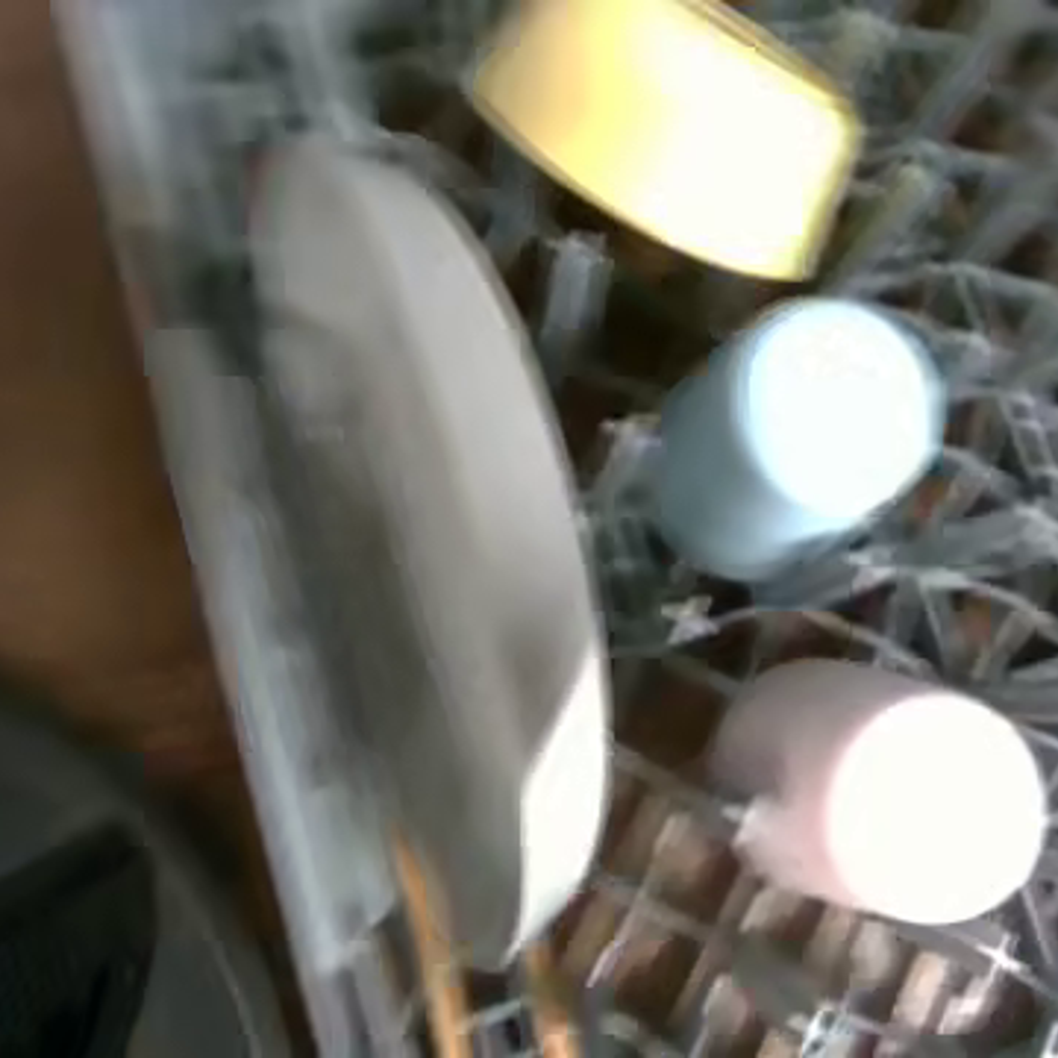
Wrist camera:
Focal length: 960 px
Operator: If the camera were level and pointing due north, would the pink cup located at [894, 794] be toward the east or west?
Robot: East.
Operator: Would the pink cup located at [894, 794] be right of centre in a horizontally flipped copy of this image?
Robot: No.
